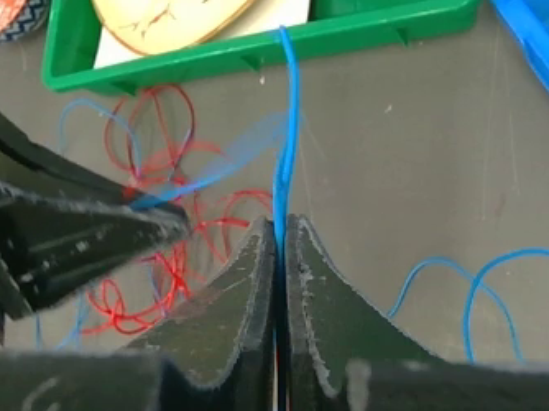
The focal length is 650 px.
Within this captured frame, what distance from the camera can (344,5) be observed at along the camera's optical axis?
49.8 cm

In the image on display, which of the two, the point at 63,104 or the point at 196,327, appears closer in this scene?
the point at 196,327

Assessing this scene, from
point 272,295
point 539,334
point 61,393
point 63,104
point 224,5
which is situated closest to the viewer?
point 61,393

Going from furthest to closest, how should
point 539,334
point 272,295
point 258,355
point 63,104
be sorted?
point 63,104 > point 539,334 > point 272,295 > point 258,355

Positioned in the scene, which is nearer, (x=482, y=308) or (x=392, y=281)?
(x=482, y=308)

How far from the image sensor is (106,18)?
22.07 inches

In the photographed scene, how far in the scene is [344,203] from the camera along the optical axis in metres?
0.47

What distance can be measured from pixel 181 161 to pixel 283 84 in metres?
0.11

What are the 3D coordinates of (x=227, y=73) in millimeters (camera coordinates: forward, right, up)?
(535, -39, 111)

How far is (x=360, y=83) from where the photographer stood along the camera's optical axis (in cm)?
48.2

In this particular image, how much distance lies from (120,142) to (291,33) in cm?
20.9

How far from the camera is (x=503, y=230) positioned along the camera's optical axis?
416 mm

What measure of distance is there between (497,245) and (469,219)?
0.03 meters

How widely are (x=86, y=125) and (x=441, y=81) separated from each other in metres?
0.33

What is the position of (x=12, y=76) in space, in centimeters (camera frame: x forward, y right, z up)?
(66.3, -27.0, 13.3)

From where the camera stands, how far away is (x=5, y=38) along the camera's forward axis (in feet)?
2.03

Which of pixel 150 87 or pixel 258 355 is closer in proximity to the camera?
pixel 258 355

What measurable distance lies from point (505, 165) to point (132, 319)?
31.2 centimetres

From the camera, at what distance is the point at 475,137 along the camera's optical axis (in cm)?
43.4

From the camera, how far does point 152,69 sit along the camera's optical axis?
0.51 m

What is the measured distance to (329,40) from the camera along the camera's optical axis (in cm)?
46.0

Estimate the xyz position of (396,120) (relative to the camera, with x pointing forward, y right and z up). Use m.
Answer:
(0.463, 0.089, 0.062)

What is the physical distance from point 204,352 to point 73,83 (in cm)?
49.7
